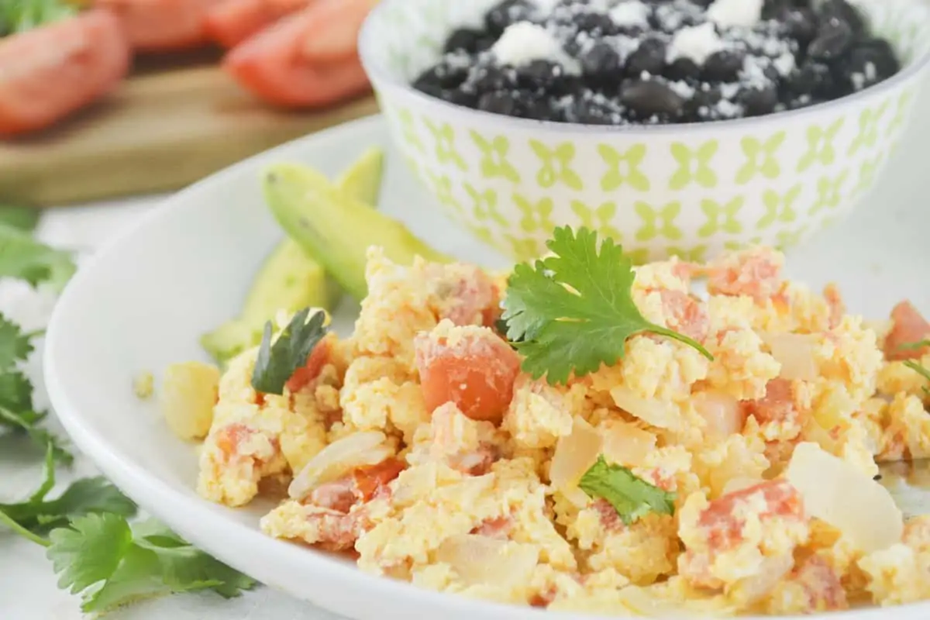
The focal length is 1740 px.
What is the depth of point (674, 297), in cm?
33.9
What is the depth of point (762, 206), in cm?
40.8
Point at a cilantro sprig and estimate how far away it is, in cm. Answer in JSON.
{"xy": [576, 307], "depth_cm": 33.3}
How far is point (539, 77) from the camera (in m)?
0.408
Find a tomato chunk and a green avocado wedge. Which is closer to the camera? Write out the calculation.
Tomato chunk: at (466, 371), depth ≈ 33.5 cm
Green avocado wedge: at (293, 273), depth ≈ 44.5 cm
Compare the depths: 33.5 < 44.5
Answer: tomato chunk
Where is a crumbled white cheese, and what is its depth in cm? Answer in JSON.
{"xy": [531, 47], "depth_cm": 41.1}
